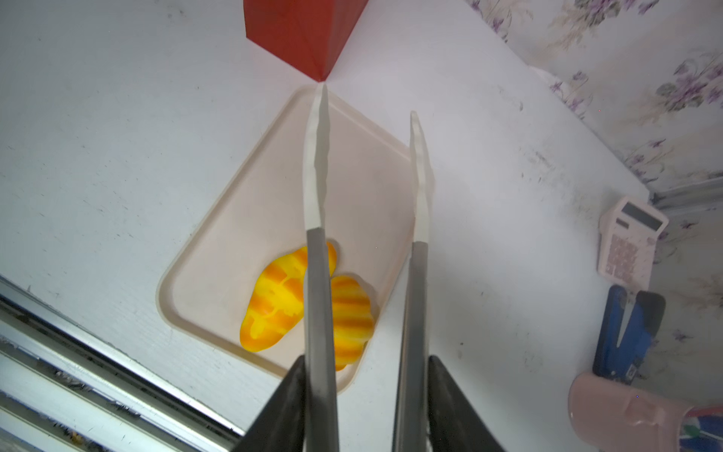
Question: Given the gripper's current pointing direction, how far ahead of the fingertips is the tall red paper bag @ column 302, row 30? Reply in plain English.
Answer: The along-axis distance from the fingertips to the tall red paper bag works out to 29.3 centimetres.

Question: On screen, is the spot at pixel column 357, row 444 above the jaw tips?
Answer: No.

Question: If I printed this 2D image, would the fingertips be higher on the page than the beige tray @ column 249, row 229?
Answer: No.

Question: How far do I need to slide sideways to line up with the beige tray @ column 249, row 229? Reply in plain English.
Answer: Taken left-right from the claw, the beige tray is located 13.2 centimetres to the left.

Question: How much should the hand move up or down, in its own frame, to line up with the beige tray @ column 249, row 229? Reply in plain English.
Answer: For the arm to point straight at the beige tray @ column 249, row 229, its up/down shift in the gripper frame is 4.7 centimetres down.

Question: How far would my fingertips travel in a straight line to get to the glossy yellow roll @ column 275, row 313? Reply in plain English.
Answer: The distance from the fingertips to the glossy yellow roll @ column 275, row 313 is 17.8 centimetres.

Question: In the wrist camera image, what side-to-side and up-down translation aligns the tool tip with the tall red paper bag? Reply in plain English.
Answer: For the TCP to aim directly at the tall red paper bag, the required in-plane correction is 7.4 centimetres to the left and 14.4 centimetres up.

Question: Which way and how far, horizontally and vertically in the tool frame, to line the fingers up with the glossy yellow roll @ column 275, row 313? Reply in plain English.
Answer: The in-plane displacement from the gripper axis to the glossy yellow roll @ column 275, row 313 amounts to 8.8 centimetres to the left and 9.5 centimetres down.

